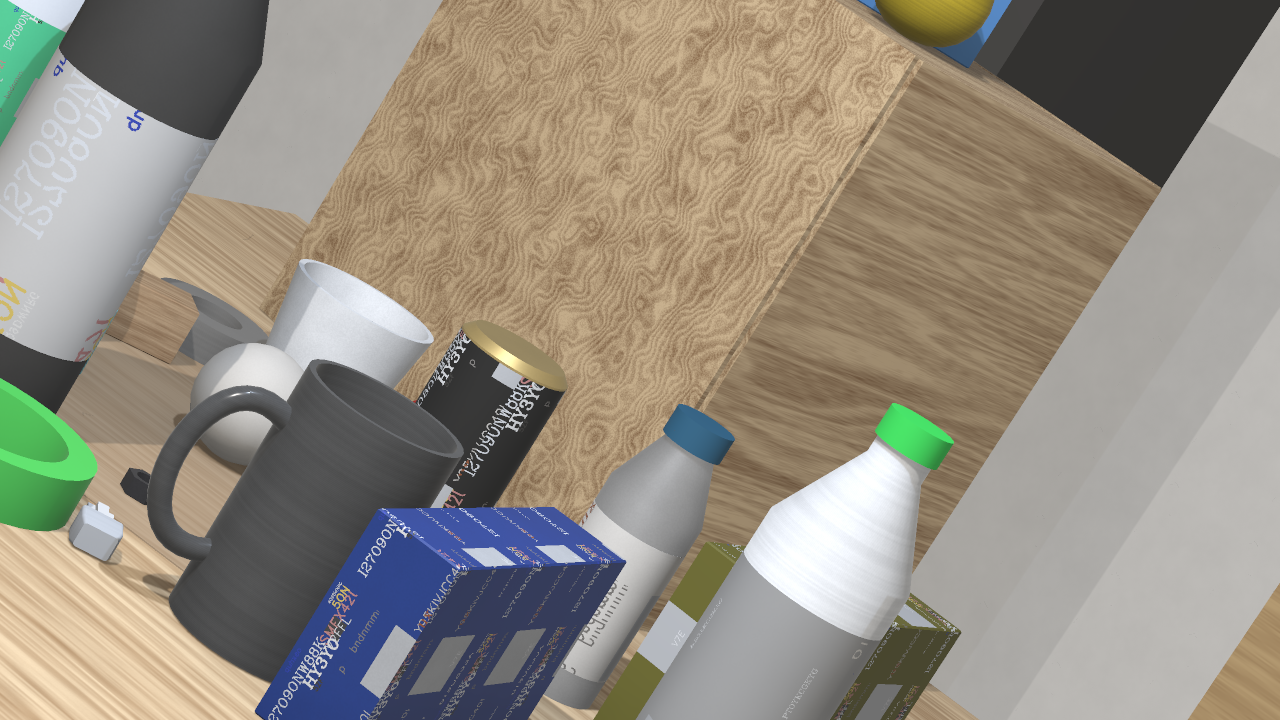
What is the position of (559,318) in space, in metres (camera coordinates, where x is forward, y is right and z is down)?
(1.703, -0.041, -0.021)

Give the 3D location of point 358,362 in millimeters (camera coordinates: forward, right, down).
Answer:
(1614, -136, 1)

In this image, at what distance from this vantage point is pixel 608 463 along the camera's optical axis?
1.658 m

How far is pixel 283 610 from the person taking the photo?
1.294 meters

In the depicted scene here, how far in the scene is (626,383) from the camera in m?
1.663

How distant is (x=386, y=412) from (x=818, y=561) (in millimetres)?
184

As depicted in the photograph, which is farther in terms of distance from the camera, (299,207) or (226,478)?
(299,207)

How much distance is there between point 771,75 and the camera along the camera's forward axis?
1651mm

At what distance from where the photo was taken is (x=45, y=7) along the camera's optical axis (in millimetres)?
1410

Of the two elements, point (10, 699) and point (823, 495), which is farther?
point (823, 495)

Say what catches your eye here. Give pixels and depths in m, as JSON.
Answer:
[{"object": "bottle", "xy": [650, 539], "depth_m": 1.481}, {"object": "plug", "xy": [96, 531], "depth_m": 1.316}]

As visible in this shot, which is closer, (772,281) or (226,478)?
(226,478)

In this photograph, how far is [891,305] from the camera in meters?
1.676

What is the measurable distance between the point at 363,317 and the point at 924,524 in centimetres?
35.6

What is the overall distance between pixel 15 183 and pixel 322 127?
11.863 feet

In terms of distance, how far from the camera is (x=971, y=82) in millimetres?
1668

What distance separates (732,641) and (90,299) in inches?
11.87

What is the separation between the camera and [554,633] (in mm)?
1365
